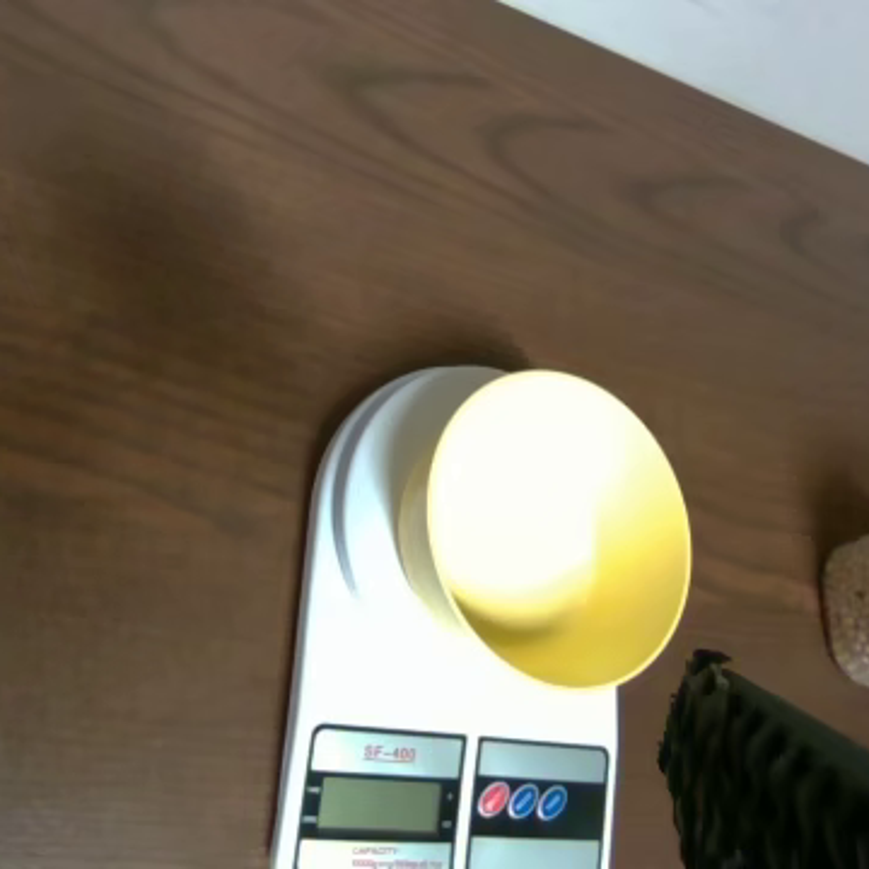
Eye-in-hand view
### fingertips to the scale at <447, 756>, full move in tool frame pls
5.1 cm right / 18.1 cm down / 15.4 cm forward.

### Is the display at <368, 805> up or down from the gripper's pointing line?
Down.

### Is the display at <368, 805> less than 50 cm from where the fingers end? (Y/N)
Y.

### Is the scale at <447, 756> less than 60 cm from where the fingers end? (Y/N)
Y.

